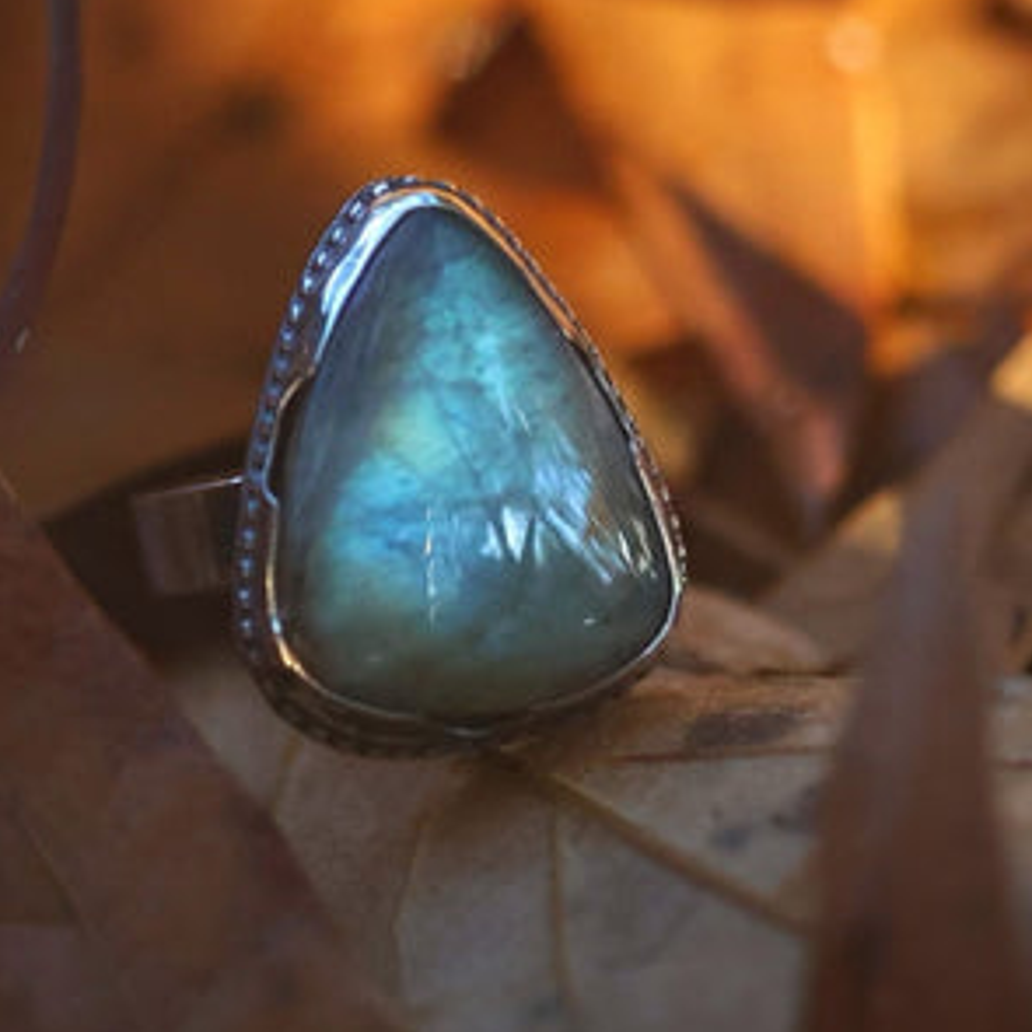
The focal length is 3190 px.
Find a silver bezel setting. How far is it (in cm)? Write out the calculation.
Pixel: (260, 495)
Endpoints: (393, 753), (400, 180)
Span in the image = √((400 − 393)² + (753 − 180)²) = 573 px
Physical span ≈ 2.6 cm
Distance = focal length × physical span ÷ span in the image = 3190 × 2.6 ÷ 573 = 14.5 cm
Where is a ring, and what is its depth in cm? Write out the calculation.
Pixel: (428, 495)
Endpoints: (407, 180), (449, 746)
Span in the image = √((449 − 407)² + (746 − 180)²) = 568 px
Physical span ≈ 2.5 cm
Distance = focal length × physical span ÷ span in the image = 3190 × 2.5 ÷ 568 = 14.0 cm
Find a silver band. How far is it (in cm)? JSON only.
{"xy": [187, 533], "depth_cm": 14.7}
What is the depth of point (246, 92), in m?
0.171
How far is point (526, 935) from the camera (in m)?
0.128
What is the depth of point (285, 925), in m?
0.124
